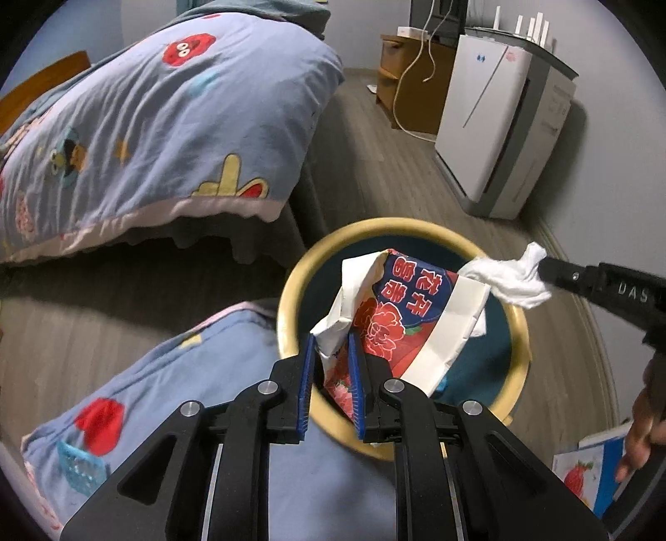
Input: What is the true 3D distance from the spot at (282, 438) to the spot at (303, 357)? Give it in centimeters. No need to be exact. Format: JSON
Output: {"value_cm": 4}
Input: What distance is the spot at (332, 432) from the camera at? Give it in centimeters. No need to be exact. Format: JSON
Output: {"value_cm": 17}
Input: How far is the spot at (215, 339) from where the picture was taken? Give it in centimeters. No need to be exact. Format: JSON
Output: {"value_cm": 23}
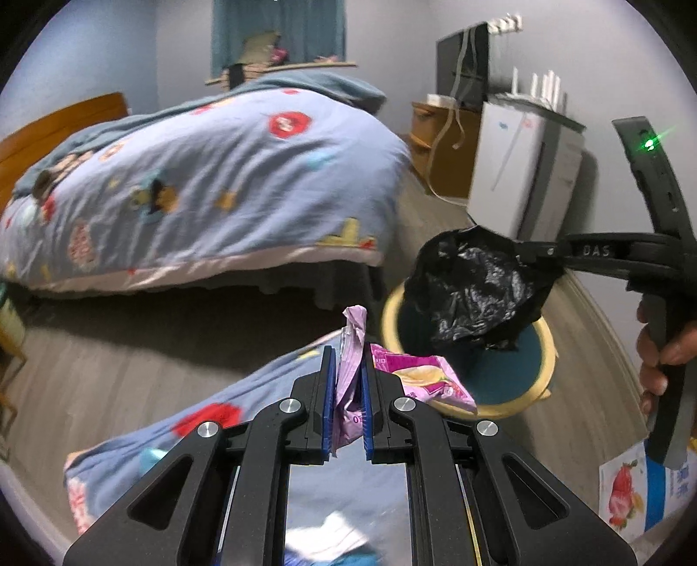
Input: What is the true 3D distance from the spot at (353, 491) to the spot at (363, 347)? Give it in centimeters. No need to be exact. Format: JSON
Output: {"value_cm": 20}
Input: What distance is the spot at (321, 514) from the camera at? Give it in centimeters. No need to be exact. Format: JSON
Output: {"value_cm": 19}
Input: How far is the spot at (445, 123) from where the picture was taken? Give it in centimeters. No need to be exact. Format: JSON
Output: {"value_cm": 108}
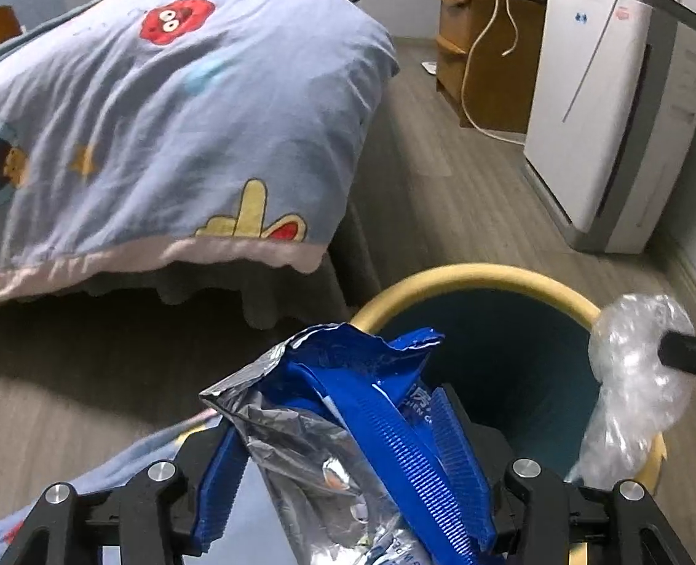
Input: What is the true 3D distance from the spot at (280, 537) to the spot at (192, 290)? Give it in centimeters. No need to be exact. Format: JSON
Output: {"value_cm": 34}
Input: What distance is the spot at (440, 231) from the camera at? Give it in centimeters. No need to be exact. Format: JSON
Output: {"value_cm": 78}
Input: How far is the spot at (328, 155) from where the picture was taken? Give it in centimeters. No need to be exact. Format: JSON
Output: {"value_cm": 24}
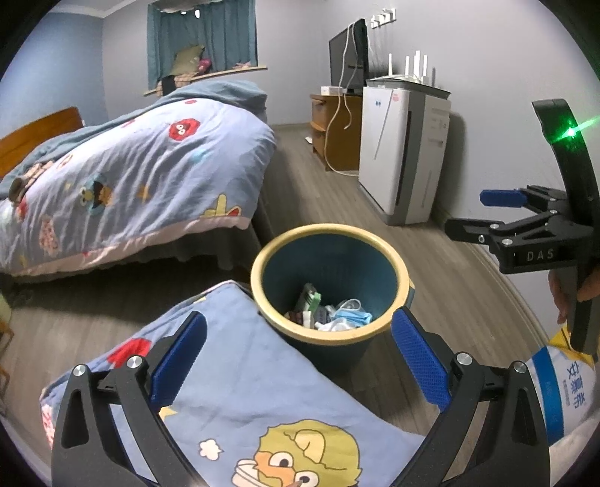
Input: What is the true 3D distance from the spot at (134, 87) to the spot at (299, 144)? Give it in centimeters. No need to be exact. Format: JSON
Output: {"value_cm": 249}
Input: What distance is the spot at (299, 144) from the camera at? Give it in centimeters. No need to be exact. Format: JSON
Output: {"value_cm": 202}
Input: How far is the spot at (187, 228) from where the picture was taken? Give it in centimeters. No need to be exact. Format: JSON
Output: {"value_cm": 40}
